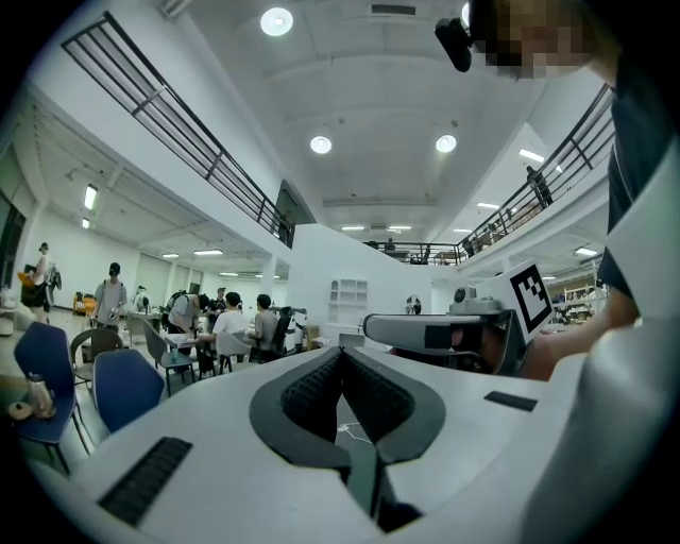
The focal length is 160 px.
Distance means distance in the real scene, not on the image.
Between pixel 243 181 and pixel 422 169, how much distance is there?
5563mm

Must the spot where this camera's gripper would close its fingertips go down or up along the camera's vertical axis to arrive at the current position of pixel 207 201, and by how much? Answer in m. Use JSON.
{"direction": "up", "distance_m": 1.172}

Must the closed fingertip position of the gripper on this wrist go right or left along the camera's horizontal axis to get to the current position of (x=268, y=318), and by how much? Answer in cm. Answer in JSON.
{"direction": "left", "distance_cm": 119.8}

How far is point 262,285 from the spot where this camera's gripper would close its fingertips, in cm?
423.9

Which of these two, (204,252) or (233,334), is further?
(204,252)

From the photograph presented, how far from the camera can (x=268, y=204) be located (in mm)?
4122

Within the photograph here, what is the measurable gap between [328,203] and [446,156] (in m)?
5.163

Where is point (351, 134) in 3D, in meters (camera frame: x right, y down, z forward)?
(0.270, -4.015, 3.907)

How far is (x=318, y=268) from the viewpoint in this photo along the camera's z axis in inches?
187.17

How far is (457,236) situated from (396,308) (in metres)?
7.185

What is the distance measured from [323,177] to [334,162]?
0.903 metres

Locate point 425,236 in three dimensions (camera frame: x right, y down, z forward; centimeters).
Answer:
(489.9, -201.7, 874.1)

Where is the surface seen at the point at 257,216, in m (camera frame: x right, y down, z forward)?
(-2.071, -1.343, 3.595)

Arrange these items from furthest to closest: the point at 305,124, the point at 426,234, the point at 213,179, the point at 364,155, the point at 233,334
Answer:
1. the point at 426,234
2. the point at 364,155
3. the point at 305,124
4. the point at 213,179
5. the point at 233,334

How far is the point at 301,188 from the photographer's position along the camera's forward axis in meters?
5.365

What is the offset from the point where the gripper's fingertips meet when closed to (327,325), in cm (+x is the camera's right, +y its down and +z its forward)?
(-37.5, 137.6, 394.0)

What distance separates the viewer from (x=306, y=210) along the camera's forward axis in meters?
6.439

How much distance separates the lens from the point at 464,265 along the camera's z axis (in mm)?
4763

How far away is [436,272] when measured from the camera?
549.0cm

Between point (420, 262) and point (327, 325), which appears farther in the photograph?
point (420, 262)

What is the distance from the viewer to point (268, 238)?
378.4 cm

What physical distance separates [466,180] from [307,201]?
5.985 m

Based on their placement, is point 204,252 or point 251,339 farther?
point 204,252

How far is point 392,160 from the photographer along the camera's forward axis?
4.701 meters

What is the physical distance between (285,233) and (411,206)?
567.1 cm

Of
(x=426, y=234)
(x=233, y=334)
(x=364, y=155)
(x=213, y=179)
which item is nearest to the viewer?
(x=233, y=334)

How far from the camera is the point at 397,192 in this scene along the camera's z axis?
616.5 centimetres
